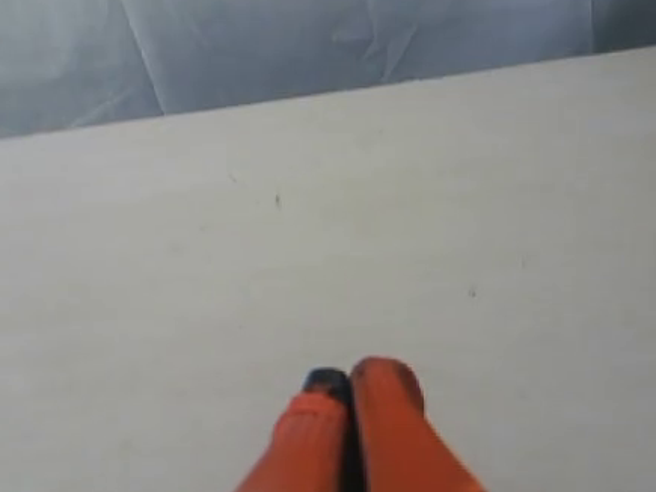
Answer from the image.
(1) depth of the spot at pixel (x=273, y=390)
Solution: 39.7 centimeters
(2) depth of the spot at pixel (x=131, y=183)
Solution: 61.3 centimeters
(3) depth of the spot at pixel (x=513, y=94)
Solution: 64.2 centimeters
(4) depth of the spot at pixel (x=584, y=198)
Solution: 49.6 centimeters
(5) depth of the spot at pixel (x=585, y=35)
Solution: 78.6 centimeters
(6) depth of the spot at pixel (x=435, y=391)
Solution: 37.9 centimeters
